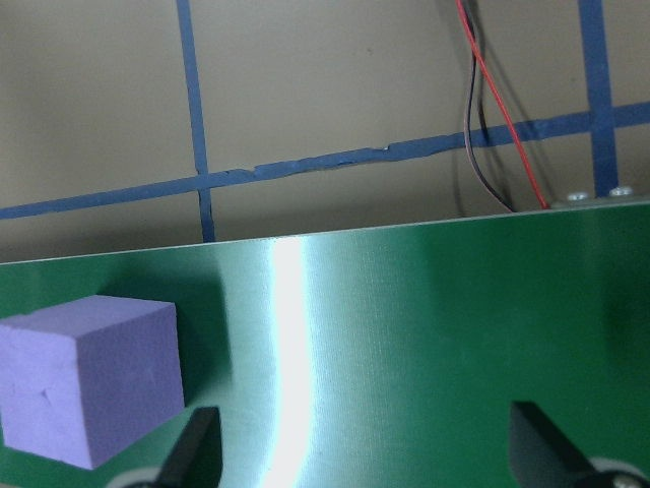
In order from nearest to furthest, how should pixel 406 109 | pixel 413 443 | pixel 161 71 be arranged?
pixel 413 443 < pixel 406 109 < pixel 161 71

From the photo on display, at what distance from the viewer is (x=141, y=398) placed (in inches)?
9.00

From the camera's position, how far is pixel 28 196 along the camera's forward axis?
39.5 cm

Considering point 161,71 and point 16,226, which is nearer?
point 161,71

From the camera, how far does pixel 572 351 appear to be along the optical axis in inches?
6.97

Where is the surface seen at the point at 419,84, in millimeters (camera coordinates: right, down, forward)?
(50, -88, 260)

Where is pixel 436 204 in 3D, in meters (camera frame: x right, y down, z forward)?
(0.060, -0.021, 0.261)

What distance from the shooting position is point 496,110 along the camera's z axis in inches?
9.66

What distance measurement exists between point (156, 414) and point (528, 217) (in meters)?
0.20

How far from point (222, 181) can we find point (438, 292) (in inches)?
7.05

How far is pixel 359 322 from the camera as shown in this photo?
0.21 metres

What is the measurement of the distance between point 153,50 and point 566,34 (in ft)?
0.86

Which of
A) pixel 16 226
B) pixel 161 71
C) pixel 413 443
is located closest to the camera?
pixel 413 443

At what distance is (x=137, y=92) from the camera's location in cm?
33.9

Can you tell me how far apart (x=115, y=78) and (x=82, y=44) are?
44mm

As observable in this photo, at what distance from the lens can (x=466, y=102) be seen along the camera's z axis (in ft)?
0.82

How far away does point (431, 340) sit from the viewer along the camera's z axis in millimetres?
198

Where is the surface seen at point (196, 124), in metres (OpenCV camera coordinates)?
(-0.091, -0.081, 0.321)

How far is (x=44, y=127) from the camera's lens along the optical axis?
1.249ft

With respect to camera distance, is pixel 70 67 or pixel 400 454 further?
pixel 70 67

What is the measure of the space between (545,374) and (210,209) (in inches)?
9.01

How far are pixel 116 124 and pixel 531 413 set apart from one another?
13.18 inches

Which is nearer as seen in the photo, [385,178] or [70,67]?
[385,178]
